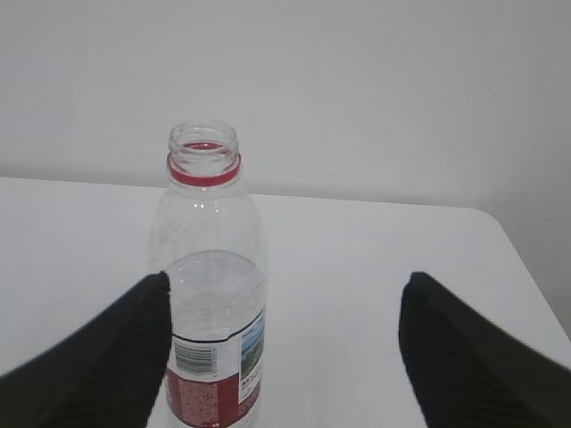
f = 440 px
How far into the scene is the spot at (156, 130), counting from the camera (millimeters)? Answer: 486 millimeters.
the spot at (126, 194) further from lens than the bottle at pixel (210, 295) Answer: Yes.
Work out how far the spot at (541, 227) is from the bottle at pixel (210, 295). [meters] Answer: 0.508 meters.
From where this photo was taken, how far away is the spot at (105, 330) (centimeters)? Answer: 8.5 centimeters.
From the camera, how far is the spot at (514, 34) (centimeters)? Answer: 42.1 centimeters.
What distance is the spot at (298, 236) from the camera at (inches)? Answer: 18.4 inches.
